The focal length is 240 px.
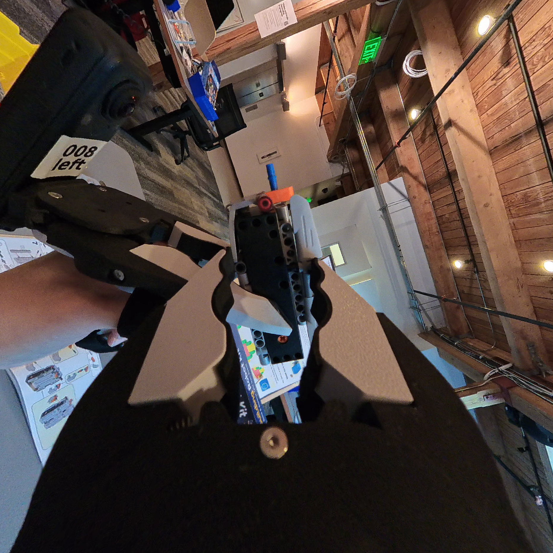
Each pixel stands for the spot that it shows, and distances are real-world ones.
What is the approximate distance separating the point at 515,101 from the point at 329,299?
3471 mm

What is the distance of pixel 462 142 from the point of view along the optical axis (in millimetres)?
2646

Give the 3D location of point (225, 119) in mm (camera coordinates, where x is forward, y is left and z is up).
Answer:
(2797, 598, 1845)

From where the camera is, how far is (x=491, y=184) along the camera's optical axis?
2643 mm

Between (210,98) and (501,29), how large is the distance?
8.809 ft

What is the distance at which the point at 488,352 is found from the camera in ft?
11.25

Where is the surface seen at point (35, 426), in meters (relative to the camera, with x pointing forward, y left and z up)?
(0.318, 0.321, -0.199)

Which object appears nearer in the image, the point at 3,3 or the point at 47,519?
the point at 47,519

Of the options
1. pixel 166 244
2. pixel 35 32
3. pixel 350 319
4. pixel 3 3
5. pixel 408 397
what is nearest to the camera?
pixel 408 397

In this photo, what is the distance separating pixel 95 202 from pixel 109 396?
126 mm

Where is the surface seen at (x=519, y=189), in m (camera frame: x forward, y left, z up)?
(2.432, -2.483, 0.897)

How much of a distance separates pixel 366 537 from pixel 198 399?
45 millimetres

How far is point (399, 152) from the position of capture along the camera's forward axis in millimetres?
3874

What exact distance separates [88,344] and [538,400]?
3790 mm

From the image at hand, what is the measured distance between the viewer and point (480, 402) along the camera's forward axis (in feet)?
9.17

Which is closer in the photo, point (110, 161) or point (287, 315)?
point (287, 315)

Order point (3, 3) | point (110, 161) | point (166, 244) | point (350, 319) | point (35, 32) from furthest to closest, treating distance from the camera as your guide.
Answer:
point (35, 32)
point (3, 3)
point (110, 161)
point (166, 244)
point (350, 319)

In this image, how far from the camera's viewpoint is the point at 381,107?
4482 mm

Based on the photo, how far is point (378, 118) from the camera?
4684 millimetres

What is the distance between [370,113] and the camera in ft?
16.11

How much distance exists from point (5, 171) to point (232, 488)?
0.17 meters

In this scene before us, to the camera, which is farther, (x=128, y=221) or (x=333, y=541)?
(x=128, y=221)

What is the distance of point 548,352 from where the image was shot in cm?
269.3
